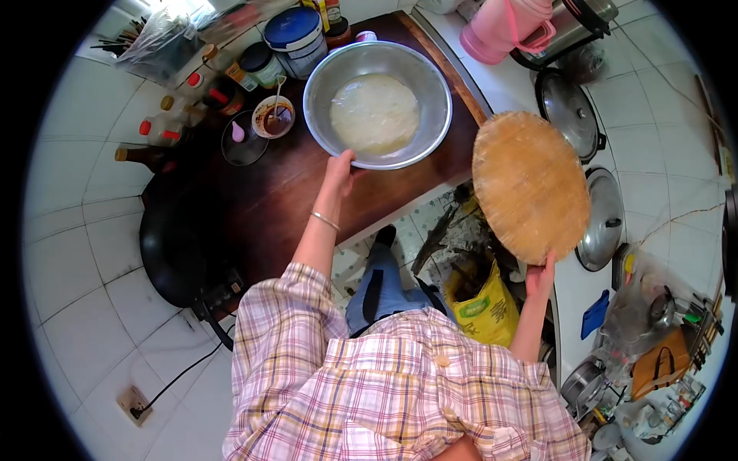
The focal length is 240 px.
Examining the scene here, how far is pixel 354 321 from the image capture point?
1.740 ft

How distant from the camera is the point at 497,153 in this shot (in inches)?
17.71

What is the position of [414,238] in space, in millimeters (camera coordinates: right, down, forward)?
(195, -25, 1415)

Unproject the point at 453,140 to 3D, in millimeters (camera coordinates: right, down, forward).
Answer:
(194, -281, 583)

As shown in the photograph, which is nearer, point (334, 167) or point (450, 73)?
point (334, 167)

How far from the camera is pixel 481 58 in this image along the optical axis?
1.650 ft

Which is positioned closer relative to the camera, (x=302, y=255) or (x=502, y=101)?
(x=302, y=255)

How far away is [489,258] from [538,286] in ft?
3.500

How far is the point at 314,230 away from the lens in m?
0.385

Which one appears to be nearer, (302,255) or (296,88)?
(302,255)

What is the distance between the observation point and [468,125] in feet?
1.867

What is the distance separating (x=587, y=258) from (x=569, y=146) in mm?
469

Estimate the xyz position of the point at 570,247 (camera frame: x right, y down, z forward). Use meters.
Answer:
(0.478, 0.012, 0.456)

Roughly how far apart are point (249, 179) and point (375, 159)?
34.7 centimetres

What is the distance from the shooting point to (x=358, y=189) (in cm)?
55.8

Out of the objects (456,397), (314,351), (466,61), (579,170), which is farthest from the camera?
(466,61)

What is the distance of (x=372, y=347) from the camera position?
0.246 meters

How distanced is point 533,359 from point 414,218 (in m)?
1.081

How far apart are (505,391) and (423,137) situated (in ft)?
1.672

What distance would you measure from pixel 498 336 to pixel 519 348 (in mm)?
1076

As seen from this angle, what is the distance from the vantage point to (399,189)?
58.3 centimetres

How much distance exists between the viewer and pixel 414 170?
575 mm

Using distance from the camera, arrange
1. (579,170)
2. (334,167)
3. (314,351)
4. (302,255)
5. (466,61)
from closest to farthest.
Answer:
(314,351), (302,255), (334,167), (579,170), (466,61)
